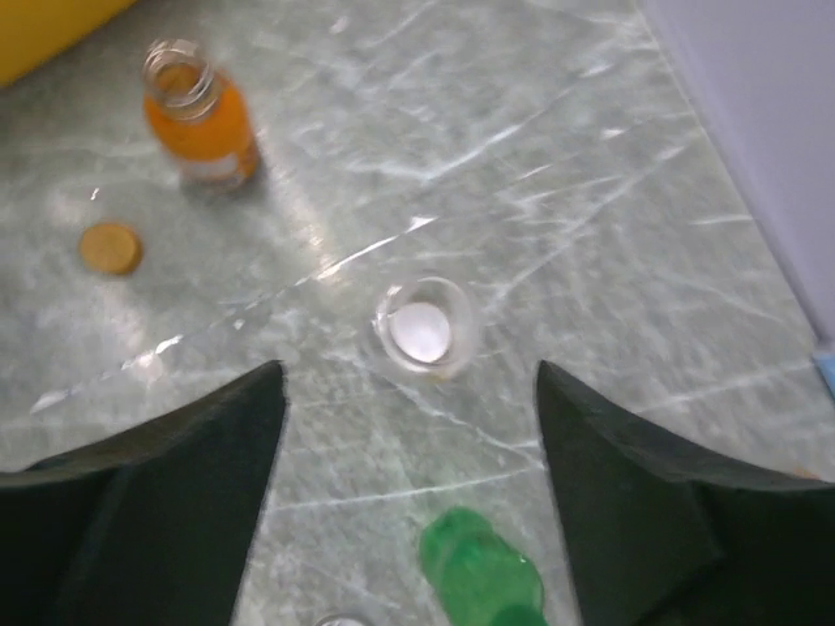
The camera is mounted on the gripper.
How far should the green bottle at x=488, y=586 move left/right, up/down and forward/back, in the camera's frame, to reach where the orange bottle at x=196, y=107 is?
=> 169 mm to the left, 276 mm up, 3 mm forward
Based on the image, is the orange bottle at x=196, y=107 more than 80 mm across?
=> no
